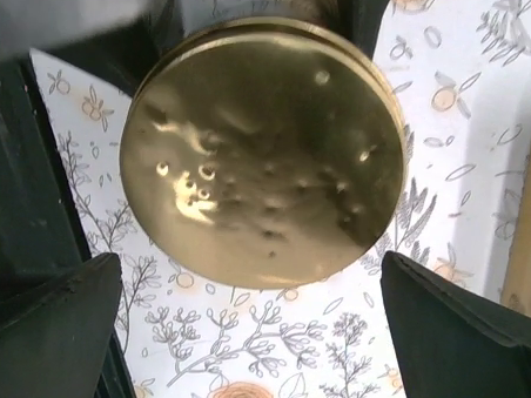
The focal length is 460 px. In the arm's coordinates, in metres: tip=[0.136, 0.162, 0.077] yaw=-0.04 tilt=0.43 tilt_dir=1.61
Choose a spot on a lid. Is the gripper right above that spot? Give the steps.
Lid: at (264, 152)
Where the gripper would land: (251, 262)
Offset right in the picture ≈ 0.003 m
Offset up in the picture ≈ 0.038 m
Picture right, in the arm's axes = (cos(yaw), sin(yaw)) = (cos(-0.04), sin(-0.04)) = (0.999, -0.040)
Picture up, in the arm's axes = (-sin(yaw), cos(yaw)) = (0.040, 0.999)
Move = offset right × picture right + offset up × picture up = 0.003 × (0.999, -0.040) + 0.038 × (0.040, 0.999) = (0.005, 0.038) m
Target = tip + move = (0.136, 0.162) + (0.005, 0.038) = (0.141, 0.200) m
Distance to move = √(0.005² + 0.038²) = 0.038 m
Lined up (within 0.02 m)? 0.038 ≥ 0.02, so no
